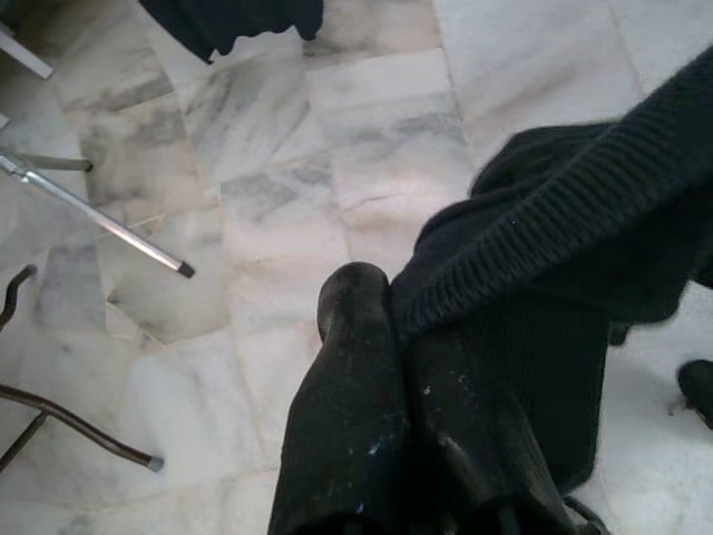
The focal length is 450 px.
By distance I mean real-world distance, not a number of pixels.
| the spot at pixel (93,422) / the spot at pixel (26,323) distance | 286 millimetres |
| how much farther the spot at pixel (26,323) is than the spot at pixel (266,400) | 160 millimetres |
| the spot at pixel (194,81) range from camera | 995 millimetres |
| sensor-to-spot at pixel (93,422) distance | 876 millimetres |
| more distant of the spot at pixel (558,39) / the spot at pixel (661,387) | the spot at pixel (558,39) |
